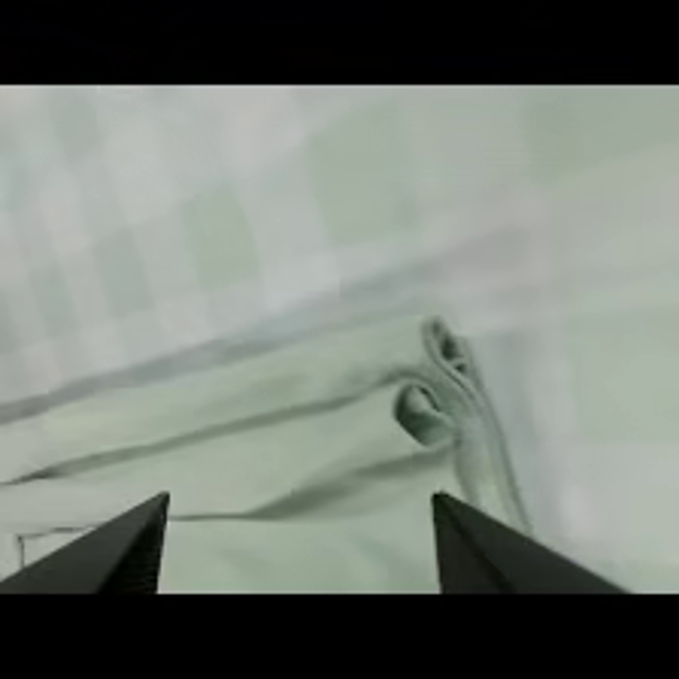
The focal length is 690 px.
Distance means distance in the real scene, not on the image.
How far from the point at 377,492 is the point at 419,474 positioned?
2.5 centimetres

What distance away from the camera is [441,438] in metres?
0.248

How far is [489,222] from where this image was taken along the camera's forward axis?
21.3 centimetres

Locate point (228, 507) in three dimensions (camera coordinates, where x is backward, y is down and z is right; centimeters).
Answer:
(-33.9, 6.4, -3.2)

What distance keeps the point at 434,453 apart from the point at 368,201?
9.2cm

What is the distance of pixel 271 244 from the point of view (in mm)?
278

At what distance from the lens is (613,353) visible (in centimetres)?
19.9

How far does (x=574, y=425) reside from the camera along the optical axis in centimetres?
21.4

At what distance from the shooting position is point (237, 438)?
325 millimetres

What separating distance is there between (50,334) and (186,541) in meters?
0.155

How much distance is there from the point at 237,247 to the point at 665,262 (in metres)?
0.164

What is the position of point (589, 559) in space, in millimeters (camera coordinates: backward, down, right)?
(-224, 59, 95)

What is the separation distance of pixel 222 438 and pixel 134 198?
120 mm

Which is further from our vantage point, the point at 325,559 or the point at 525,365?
the point at 325,559

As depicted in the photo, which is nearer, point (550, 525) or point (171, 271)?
point (550, 525)

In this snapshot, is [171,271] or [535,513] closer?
[535,513]

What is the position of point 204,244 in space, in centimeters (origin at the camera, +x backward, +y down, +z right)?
(-30.4, -5.8, -3.9)

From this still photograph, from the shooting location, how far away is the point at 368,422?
0.868 feet

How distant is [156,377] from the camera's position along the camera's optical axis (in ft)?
1.190

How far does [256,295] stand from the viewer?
11.57 inches

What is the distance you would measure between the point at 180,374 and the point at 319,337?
10.0cm
